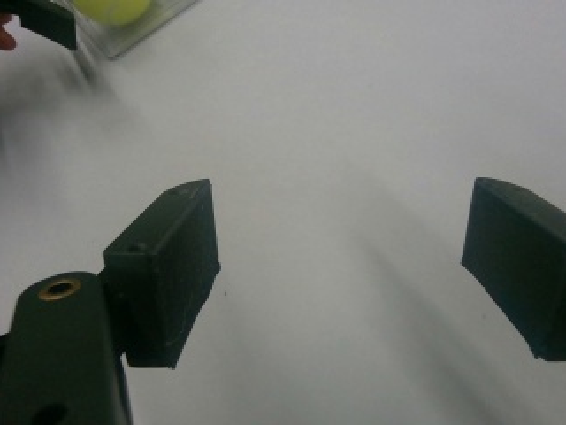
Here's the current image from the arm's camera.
- What distance separates the spot at pixel (167, 75) from the camera?
[A] 61cm
[B] 29cm
[C] 129cm
[D] 14cm
- [B]
- Please tell me the depth of the spot at pixel (490, 142) as seen from the camera.
[A] 50cm
[B] 10cm
[C] 17cm
[D] 29cm
- [C]
- Who's closer to the camera, the spot at pixel (448, 36) or the spot at pixel (2, 218)?
[A] the spot at pixel (448, 36)
[B] the spot at pixel (2, 218)
- [A]
- how far past the spot at pixel (506, 57) is the spot at pixel (202, 18), depth-wise
[A] 46cm
[B] 23cm
[C] 12cm
[D] 92cm
- [C]
- From the camera, how far is the spot at pixel (504, 266)?
[A] 15cm
[B] 8cm
- [B]
- Kindly provide the distance between the spot at pixel (202, 18) and the spot at pixel (490, 142).
[A] 52cm
[B] 110cm
[C] 24cm
- [C]
